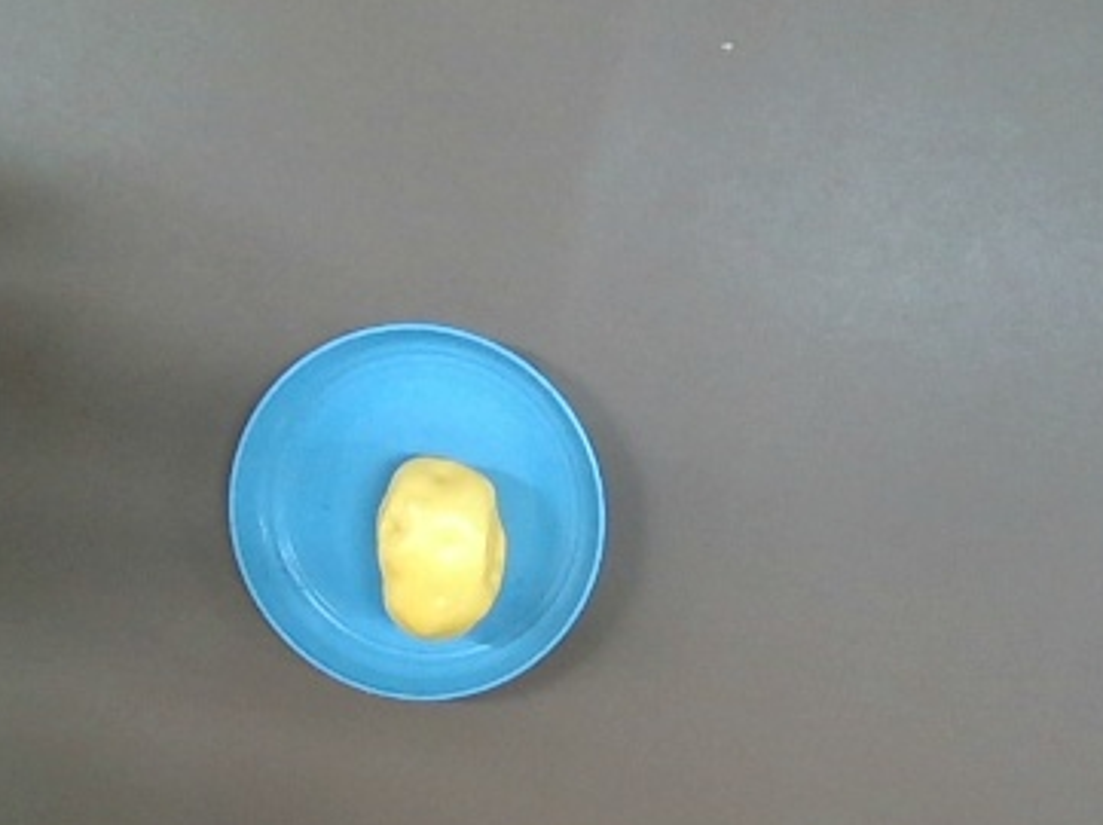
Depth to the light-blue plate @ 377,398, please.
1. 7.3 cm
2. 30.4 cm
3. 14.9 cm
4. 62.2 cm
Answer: 4
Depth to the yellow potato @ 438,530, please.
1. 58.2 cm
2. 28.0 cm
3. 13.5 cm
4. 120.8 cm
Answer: 1
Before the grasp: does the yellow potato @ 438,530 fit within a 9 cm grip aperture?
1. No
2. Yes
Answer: 2
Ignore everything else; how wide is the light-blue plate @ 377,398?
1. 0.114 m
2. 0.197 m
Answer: 2
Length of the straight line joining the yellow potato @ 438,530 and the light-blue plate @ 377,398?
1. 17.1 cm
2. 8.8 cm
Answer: 2
